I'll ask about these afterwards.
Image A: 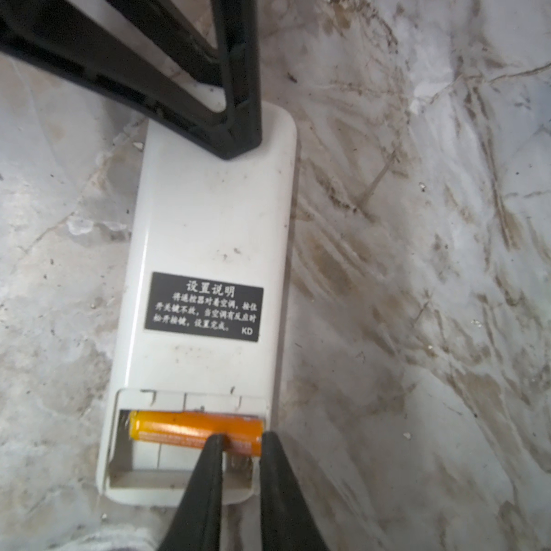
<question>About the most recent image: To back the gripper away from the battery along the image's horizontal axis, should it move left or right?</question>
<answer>right</answer>
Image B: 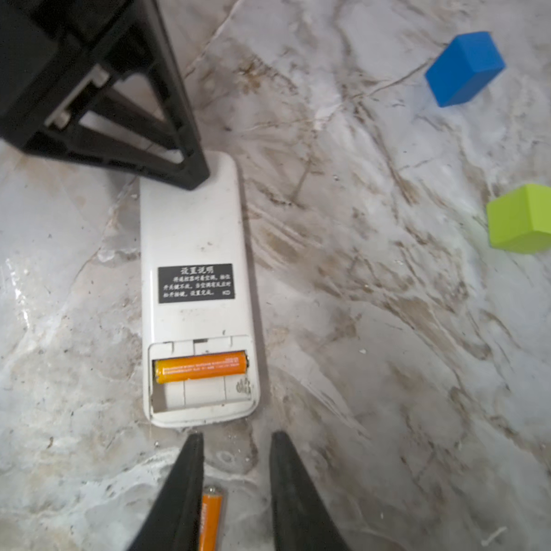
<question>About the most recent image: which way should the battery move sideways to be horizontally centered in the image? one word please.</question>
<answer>right</answer>
